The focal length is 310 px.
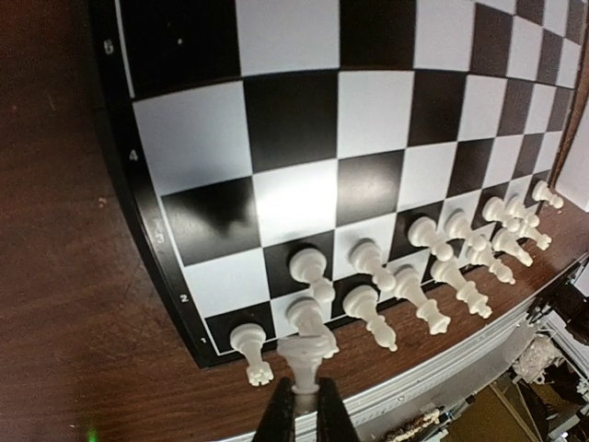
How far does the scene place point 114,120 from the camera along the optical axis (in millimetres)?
74

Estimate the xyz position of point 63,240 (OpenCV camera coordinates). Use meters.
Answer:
(-0.097, 0.004, 0.101)

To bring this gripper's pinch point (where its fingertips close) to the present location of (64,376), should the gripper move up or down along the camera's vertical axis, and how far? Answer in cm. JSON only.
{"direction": "down", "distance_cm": 3.8}

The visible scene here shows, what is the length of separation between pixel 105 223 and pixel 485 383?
101.0cm

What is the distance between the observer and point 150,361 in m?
0.16

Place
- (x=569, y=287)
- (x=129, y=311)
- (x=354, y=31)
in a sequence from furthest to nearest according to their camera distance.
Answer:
(x=569, y=287), (x=129, y=311), (x=354, y=31)

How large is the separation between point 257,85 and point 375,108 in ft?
0.14

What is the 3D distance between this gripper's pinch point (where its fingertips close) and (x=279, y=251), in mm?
56

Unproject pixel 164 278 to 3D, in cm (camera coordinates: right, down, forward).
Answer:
(-5.4, 1.9, 11.1)

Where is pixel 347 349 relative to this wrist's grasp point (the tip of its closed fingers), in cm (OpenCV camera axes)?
(3.4, 4.1, 13.9)

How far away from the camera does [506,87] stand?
0.395 ft

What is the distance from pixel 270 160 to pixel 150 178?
0.04 metres

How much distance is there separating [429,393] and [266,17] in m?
0.56

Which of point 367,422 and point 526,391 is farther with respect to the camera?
point 526,391

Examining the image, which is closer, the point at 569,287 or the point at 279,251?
the point at 279,251

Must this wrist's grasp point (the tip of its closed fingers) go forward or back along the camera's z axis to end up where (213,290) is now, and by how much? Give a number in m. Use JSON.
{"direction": "forward", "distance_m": 0.031}

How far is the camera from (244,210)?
0.355 feet

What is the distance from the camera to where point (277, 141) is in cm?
9.8

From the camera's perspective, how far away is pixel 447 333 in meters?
0.31

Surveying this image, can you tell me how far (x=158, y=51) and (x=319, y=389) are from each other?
10.6cm

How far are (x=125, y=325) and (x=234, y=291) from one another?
6.6 centimetres

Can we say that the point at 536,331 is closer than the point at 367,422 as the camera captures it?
No

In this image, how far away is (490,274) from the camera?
271 mm

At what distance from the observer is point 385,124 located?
0.11 m

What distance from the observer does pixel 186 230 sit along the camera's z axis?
4.09 inches

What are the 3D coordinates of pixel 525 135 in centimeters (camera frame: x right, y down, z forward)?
(13.2, -5.6, 14.6)

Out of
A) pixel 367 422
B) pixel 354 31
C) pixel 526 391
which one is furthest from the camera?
pixel 526 391
